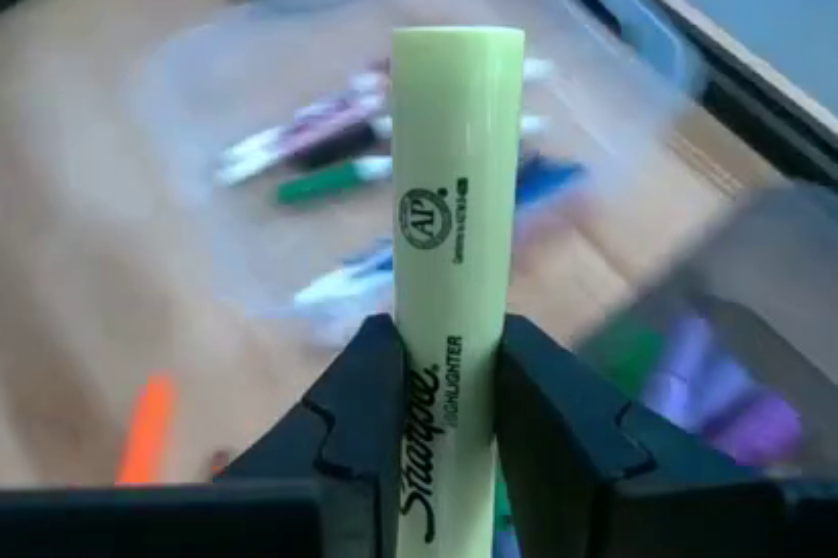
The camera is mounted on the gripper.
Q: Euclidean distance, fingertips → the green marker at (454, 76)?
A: I estimate 0.049 meters.
